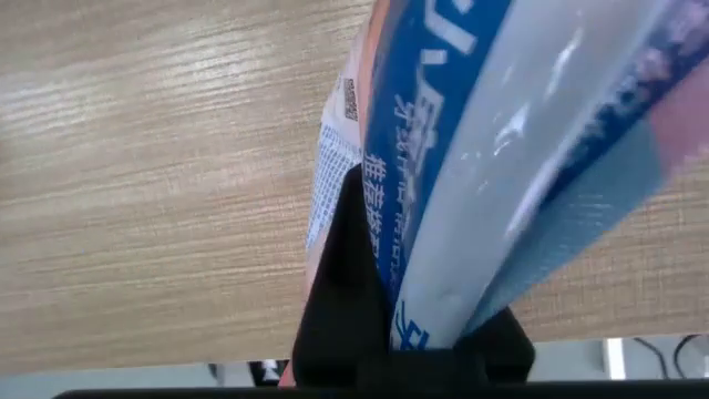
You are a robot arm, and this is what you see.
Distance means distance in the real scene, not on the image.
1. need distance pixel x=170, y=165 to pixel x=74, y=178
approximately 7.6 cm
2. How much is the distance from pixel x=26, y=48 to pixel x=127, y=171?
approximately 10.2 cm
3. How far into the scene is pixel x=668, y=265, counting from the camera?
approximately 18.7 cm
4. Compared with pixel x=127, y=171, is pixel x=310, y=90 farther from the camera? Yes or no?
no
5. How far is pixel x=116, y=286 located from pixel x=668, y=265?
approximately 34.0 cm
